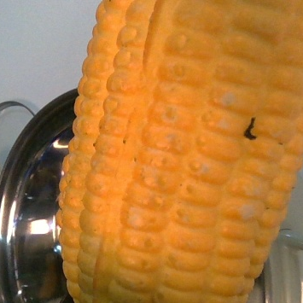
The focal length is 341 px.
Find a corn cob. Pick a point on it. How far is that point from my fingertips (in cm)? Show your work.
Where the fingertips would meet: at (140, 271), depth ≈ 10.0 cm
Corn cob: at (199, 199), depth ≈ 6.2 cm
Forward = object depth - fingertip depth = 6.2 - 10.0 = -3.8 cm
Right of the fingertips ≈ 0.8 cm
Down from the fingertips ≈ -2.2 cm
Distance = sqrt(forward^2 + right^2 + down^2) = sqrt((-3.8)^2 + 0.8^2 + (-2.2)^2) = 4.5 cm
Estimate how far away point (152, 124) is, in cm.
6.3
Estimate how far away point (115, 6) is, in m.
0.068
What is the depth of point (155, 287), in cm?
6.4
